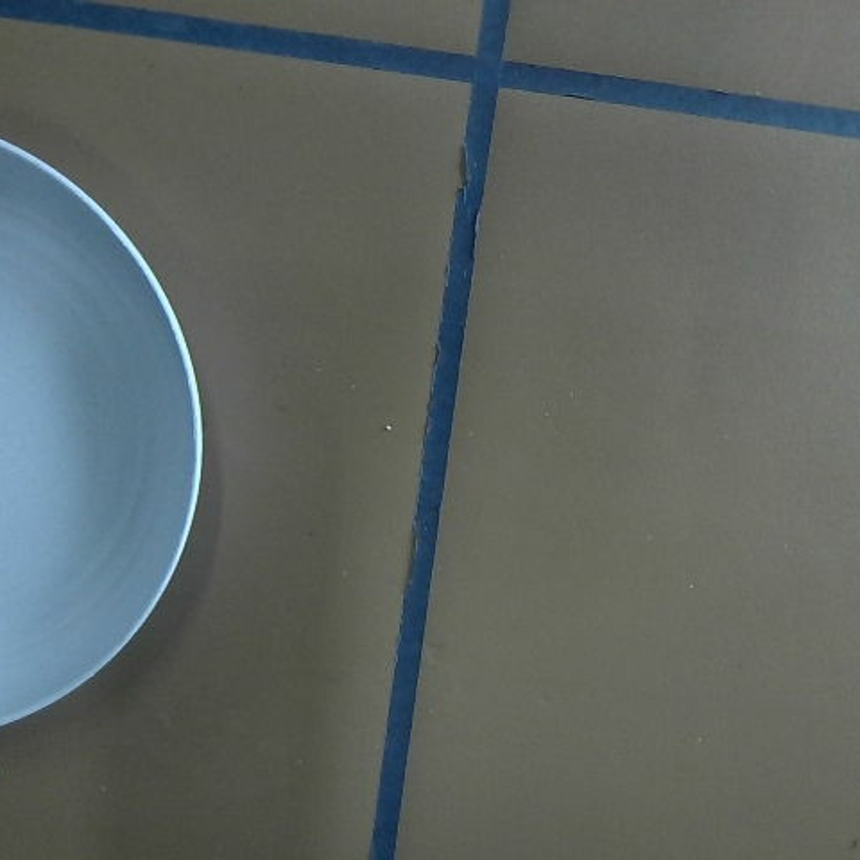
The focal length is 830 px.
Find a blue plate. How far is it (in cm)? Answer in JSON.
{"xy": [34, 432], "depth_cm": 31.9}
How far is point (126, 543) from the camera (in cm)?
31.5
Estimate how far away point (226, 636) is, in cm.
33.3
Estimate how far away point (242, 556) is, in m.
0.33
